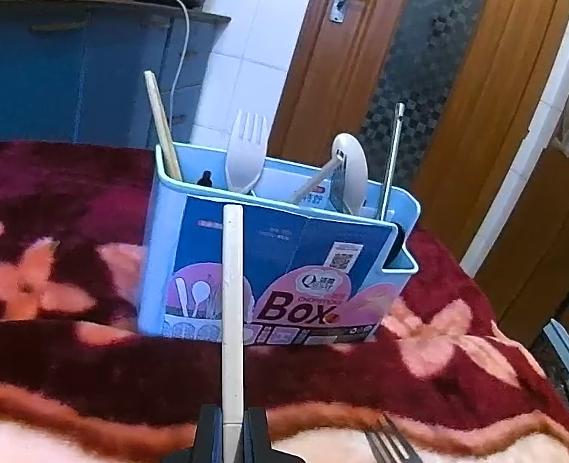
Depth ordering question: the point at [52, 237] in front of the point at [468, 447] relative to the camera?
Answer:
no
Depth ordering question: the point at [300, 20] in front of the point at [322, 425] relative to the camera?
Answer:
no
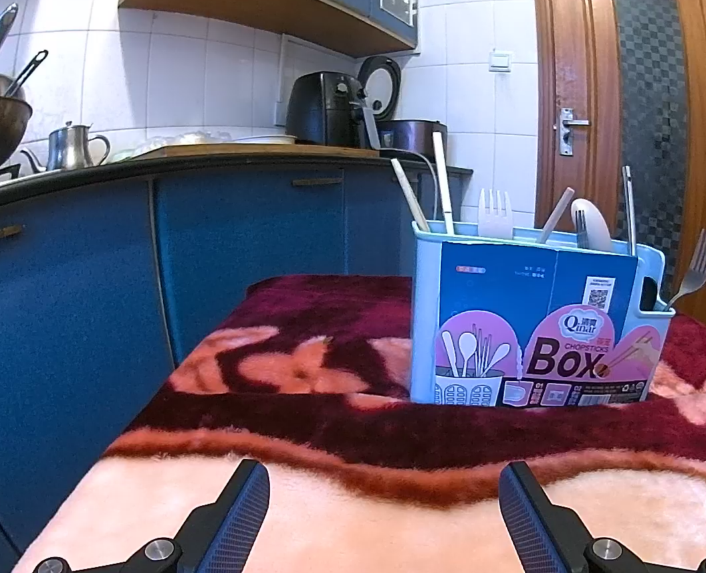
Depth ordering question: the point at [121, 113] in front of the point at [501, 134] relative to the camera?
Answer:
yes
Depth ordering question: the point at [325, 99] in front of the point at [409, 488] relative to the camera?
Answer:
no
